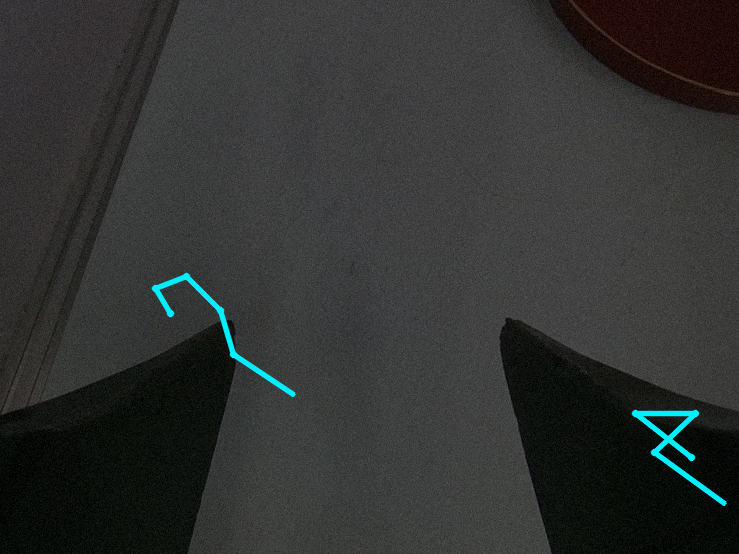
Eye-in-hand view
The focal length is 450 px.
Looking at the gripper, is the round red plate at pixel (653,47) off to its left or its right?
In the photo, the round red plate at pixel (653,47) is found to the right of the gripper.
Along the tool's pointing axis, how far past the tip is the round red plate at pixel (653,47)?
For the fingertips to be even with the round red plate at pixel (653,47), the arm must advance 9.9in.
